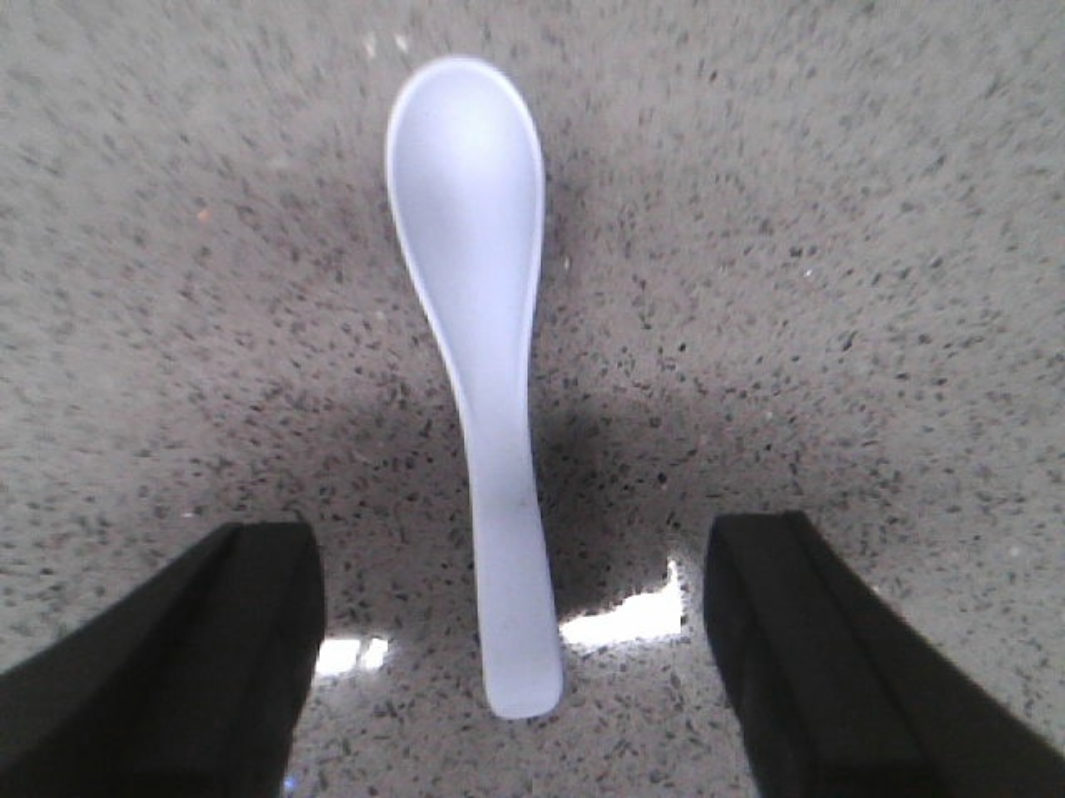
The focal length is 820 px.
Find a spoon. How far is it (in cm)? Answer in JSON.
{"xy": [463, 162], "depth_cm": 20.4}
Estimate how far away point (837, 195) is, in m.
0.22
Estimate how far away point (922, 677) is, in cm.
7.7
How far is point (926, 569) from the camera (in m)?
0.21
